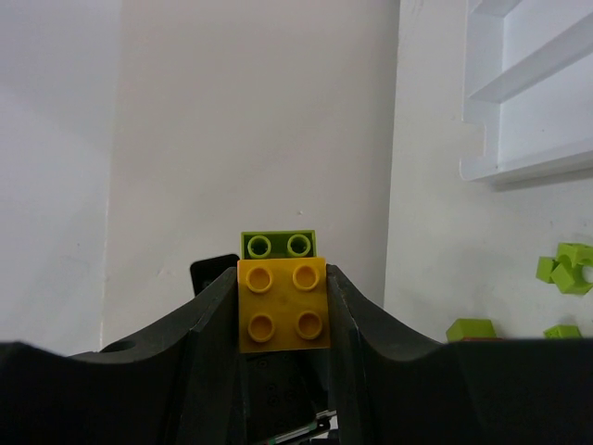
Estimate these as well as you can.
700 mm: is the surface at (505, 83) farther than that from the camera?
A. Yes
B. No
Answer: B.
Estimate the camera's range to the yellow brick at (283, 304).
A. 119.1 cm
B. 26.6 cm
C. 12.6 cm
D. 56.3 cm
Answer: C.
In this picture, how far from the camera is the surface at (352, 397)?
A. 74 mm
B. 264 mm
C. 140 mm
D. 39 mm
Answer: A.
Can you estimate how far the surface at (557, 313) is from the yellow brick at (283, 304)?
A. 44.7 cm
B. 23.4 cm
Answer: B.
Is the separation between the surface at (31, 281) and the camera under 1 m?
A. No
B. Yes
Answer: B.
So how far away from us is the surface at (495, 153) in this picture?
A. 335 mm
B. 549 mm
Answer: A.
